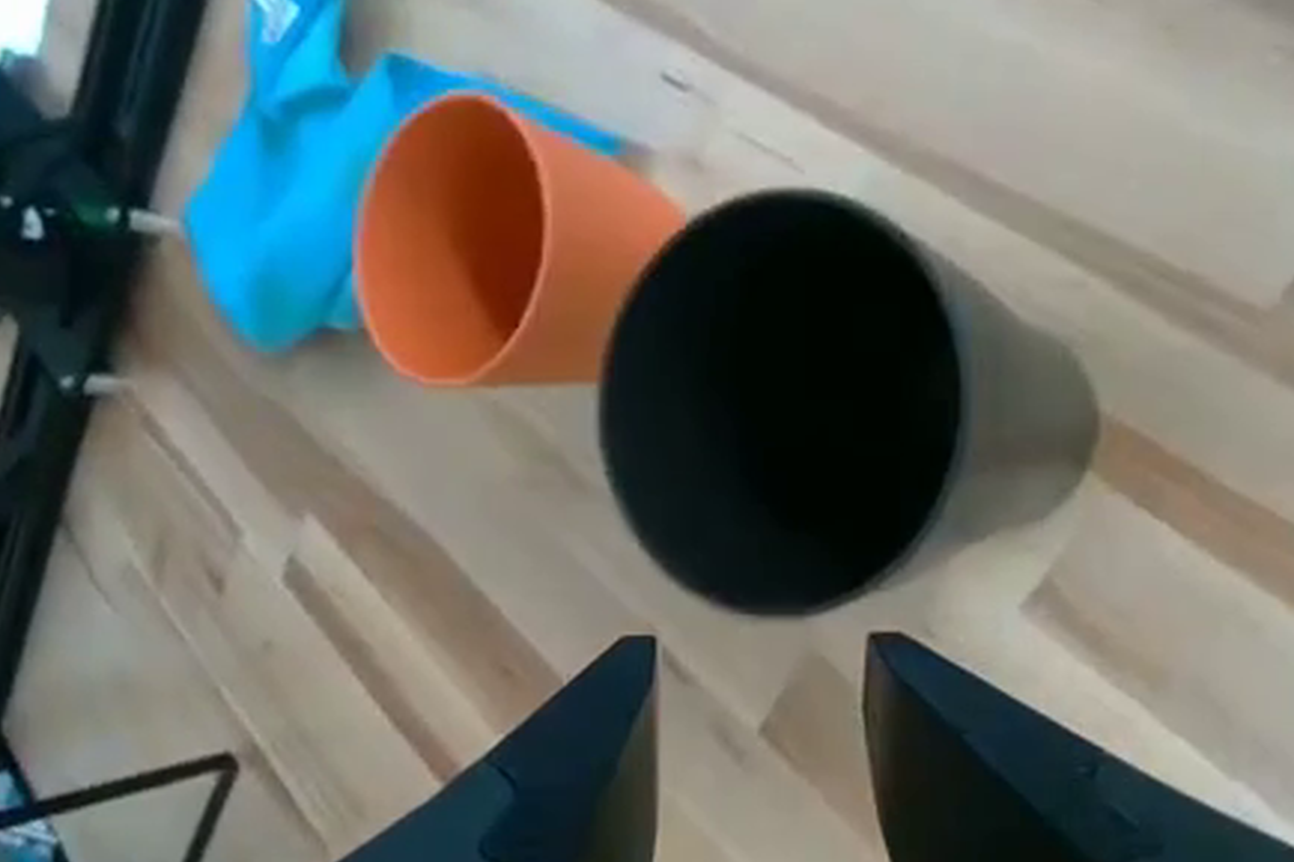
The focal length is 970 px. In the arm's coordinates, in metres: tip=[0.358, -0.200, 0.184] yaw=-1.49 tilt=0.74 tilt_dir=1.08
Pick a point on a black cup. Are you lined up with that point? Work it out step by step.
Black cup: pixel (797, 404)
Where the gripper would land if lowered vertically: (1143, 590)
Offset right in the image ≈ -0.062 m
Offset up in the image ≈ 0.047 m
Image right, in the arm's axes = (cos(yaw), sin(yaw)) = (cos(-1.49), sin(-1.49)) = (0.081, -0.997)
Image up, in the arm's axes = (-sin(yaw), cos(yaw)) = (0.997, 0.081)
Move = offset right * image right + offset up * image up = -0.062 * (0.081, -0.997) + 0.047 * (0.997, 0.081) = (0.042, 0.066) m
Goal = tip + move = (0.358, -0.200) + (0.042, 0.066) = (0.400, -0.134) m
Distance to move = sqrt(0.042^2 + 0.066^2) = 0.078 m
Lined up (within 0.02 m)? 0.078 >= 0.02, so no
